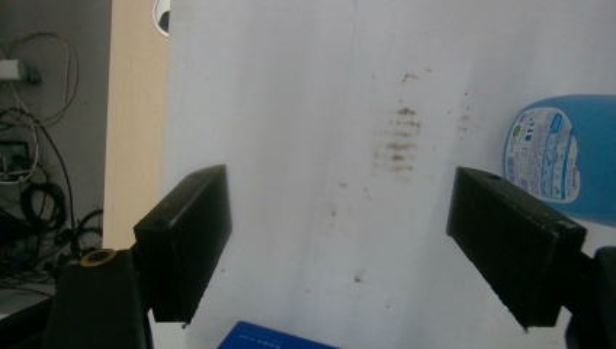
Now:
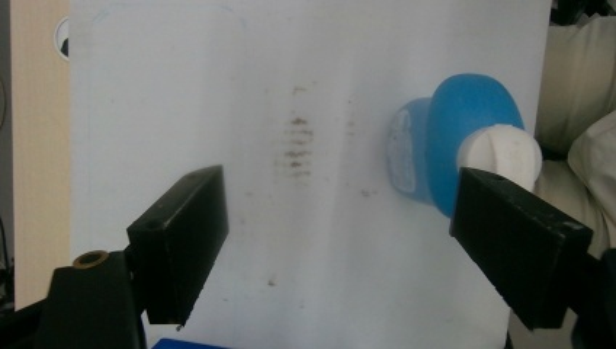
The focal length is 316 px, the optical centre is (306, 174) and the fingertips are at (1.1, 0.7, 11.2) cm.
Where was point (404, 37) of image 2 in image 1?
[540, 23]
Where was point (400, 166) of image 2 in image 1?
[535, 170]
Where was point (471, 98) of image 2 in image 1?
out of view
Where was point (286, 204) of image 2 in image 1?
[383, 199]
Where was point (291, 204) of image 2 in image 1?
[388, 199]
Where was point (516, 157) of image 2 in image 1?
out of view
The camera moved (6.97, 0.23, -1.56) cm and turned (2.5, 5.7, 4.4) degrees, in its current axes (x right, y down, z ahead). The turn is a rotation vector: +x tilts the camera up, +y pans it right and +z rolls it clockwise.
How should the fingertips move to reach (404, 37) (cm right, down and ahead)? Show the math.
Match in image 1: (540, 23)
Lens distortion: small
Without the rotation = (540, 23) rotated by (-2.5, -5.7, -4.4) degrees = (480, 33)
Disparity in x = 480 − 404 = 76 px
Pixels from centre = 480 − 306 = 174 px
Depth = (focal length × move right − pixels from centre × move ahead) / disparity = (316 × 6.97 − 174 × (-1.56)) / 76 = (2202.52 − (-271.44)) / 76 = 2473.96 / 76 = 32.6 cm
Right of the camera ≈ 10.2 cm
Down from the camera ≈ -14.2 cm
Offset = (right, down, depth) − fingertips = (10.2, -14.2, 32.6) − (1.1, 0.7, 11.2) = (9.1, -14.9, 21.4) cm
Would closing now pinch that exact spot? no
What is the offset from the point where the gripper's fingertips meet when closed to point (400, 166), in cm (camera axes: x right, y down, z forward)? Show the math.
Match in image 1: (535, 170)
Lens distortion: small
Without the rotation = (535, 170) rotated by (-2.5, -5.7, -4.4) degrees = (490, 168)
Disparity in x = 490 − 400 = 90 px
Pixels from centre = 490 − 306 = 184 px
Depth = (focal length × move right − pixels from centre × move ahead) / disparity = (316 × 6.97 − 184 × (-1.56)) / 90 = (2202.52 − (-287.04)) / 90 = 2489.56 / 90 = 27.7 cm
Right of the camera = (x − centre x) × depth / focal length = (400 − 306) × 27.7 / 316 = 8.2 cm
Down from the camera = (y − centre y) × depth / focal length = (166 − 174) × 27.7 / 316 = -0.7 cm
Offset = (right, down, depth) − fingertips = (8.2, -0.7, 27.7) − (1.1, 0.7, 11.2) = (7.1, -1.4, 16.5) cm
Would closing now pinch that exact spot? no
